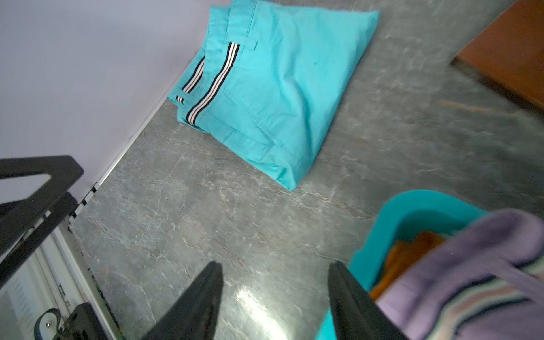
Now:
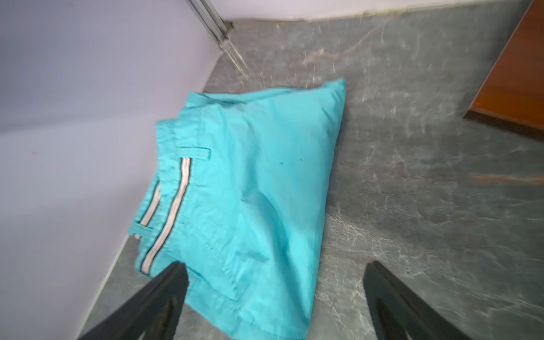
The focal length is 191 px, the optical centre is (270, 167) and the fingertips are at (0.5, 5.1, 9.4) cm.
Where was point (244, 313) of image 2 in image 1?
[277, 140]
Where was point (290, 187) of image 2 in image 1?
[319, 80]
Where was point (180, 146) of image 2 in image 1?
[231, 32]
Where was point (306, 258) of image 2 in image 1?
[321, 126]
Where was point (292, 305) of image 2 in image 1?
[307, 146]
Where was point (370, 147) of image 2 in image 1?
[382, 71]
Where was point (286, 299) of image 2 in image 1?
[305, 140]
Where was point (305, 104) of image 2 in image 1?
[346, 21]
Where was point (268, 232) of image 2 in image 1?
[299, 101]
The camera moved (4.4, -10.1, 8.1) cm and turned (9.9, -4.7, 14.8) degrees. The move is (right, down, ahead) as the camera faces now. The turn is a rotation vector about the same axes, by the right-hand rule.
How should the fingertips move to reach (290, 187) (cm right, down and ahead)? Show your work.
Same point in image 1: (319, 80)
Lens distortion: small, but non-square pixels can throw off triangulation
Estimated depth ≈ 18.5 cm
Right of the camera = (x - centre x) × depth / focal length = (290 - 270) × 18.5 / 191 = 1.9 cm
Down from the camera = (y - centre y) × depth / focal length = (187 - 167) × 18.5 / 191 = 1.9 cm
Offset = (right, down, depth) - fingertips = (1.9, 1.9, 18.5) - (0.5, 5.1, 9.4) = (1.4, -3.2, 9.1) cm
Between the fingers? no
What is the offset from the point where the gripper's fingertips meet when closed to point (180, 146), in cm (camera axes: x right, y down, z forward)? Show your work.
Same point in image 1: (231, 32)
Lens distortion: small, but non-square pixels can throw off triangulation
Estimated depth ≈ 26.5 cm
Right of the camera ≈ -12.6 cm
Down from the camera ≈ -2.7 cm
Offset = (right, down, depth) - fingertips = (-12.6, -2.7, 26.5) - (0.5, 5.1, 9.4) = (-13.1, -7.8, 17.1) cm
Between the fingers? no
